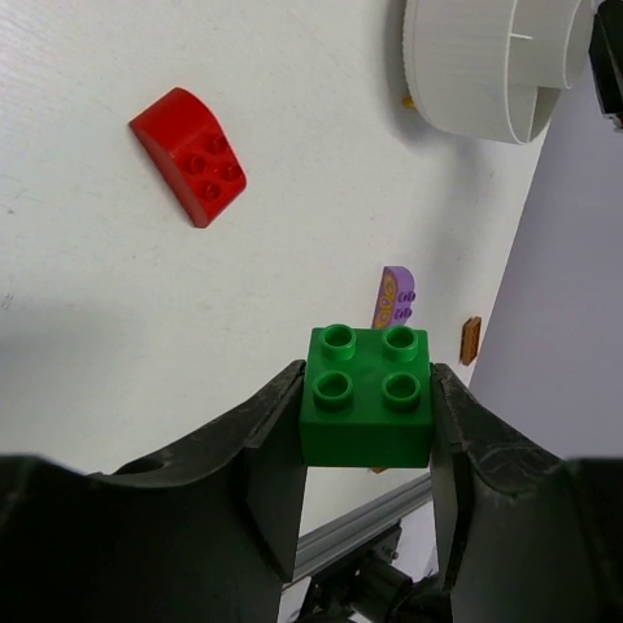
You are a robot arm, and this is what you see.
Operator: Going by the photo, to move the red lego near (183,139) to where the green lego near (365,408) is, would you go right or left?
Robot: Right.
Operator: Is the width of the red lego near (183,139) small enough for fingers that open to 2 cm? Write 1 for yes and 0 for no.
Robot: 0
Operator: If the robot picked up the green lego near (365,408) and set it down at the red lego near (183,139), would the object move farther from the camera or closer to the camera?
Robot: Farther.
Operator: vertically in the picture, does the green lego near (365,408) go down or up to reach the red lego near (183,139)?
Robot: Up.
